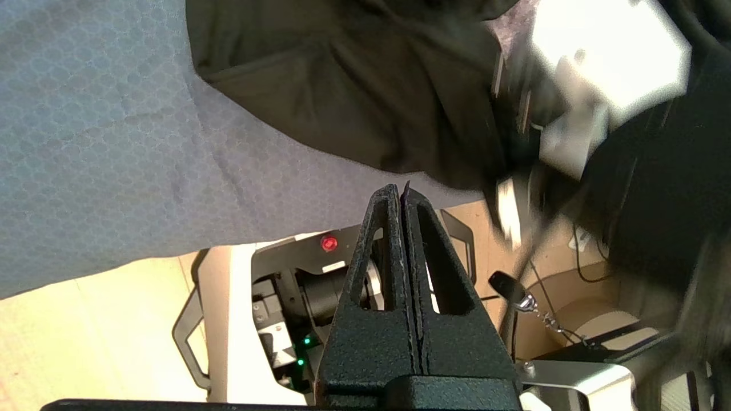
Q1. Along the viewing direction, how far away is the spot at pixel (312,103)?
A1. 0.223 metres

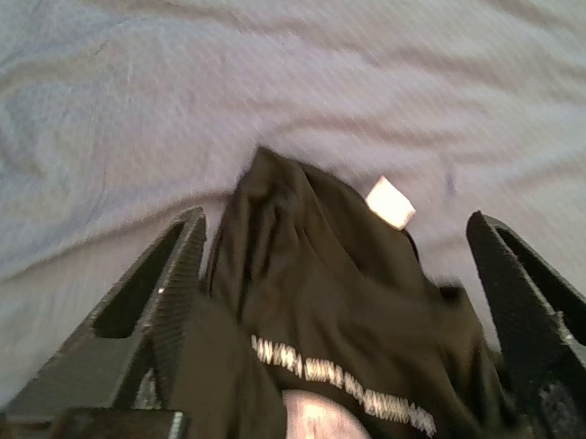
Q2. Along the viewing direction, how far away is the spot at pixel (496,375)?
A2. 0.254 metres

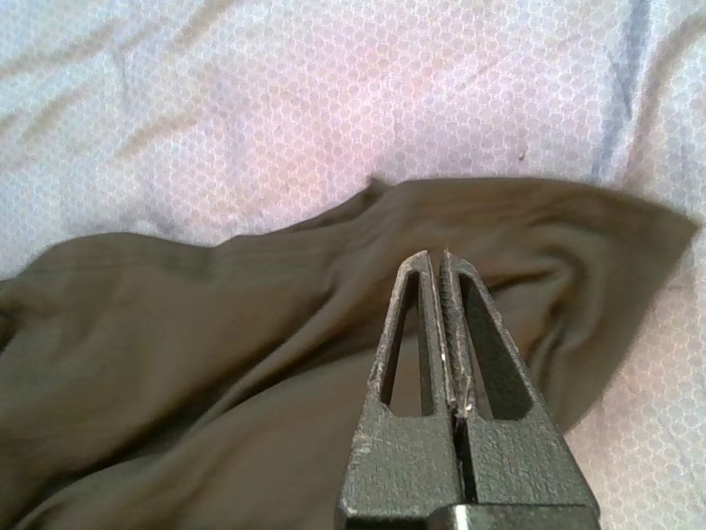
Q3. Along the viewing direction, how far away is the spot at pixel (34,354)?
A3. 0.311 metres

